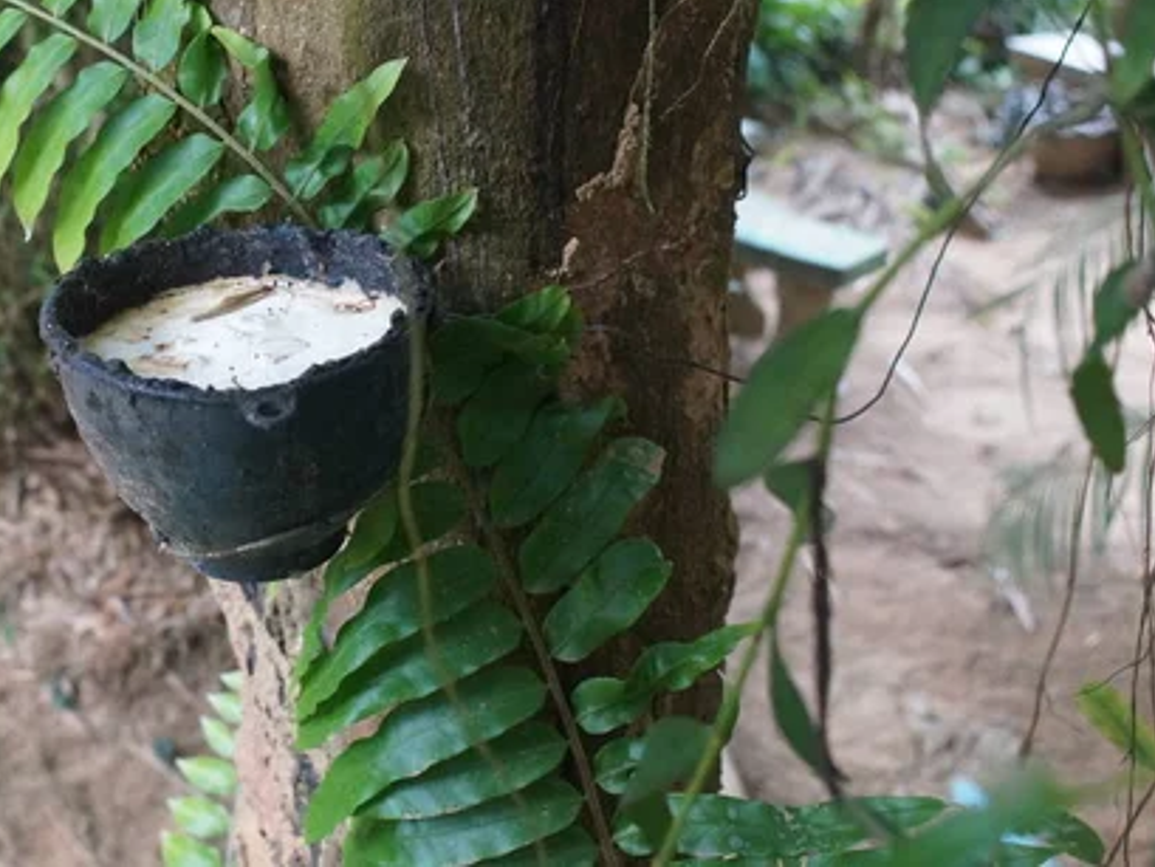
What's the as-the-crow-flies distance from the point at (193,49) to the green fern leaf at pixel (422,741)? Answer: Looks like 25.3 centimeters.
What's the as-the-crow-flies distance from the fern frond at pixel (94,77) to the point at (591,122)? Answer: Looks like 17.7 centimeters.
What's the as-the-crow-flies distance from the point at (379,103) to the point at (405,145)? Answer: Looks like 2.1 centimeters.
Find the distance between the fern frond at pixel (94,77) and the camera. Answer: Its depth is about 67.9 centimeters.
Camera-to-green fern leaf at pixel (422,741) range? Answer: Estimated at 60.9 centimeters.
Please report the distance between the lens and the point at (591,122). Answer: About 63.9 centimeters from the camera.
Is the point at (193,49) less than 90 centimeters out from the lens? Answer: yes
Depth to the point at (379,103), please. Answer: Depth: 63.7 centimeters.
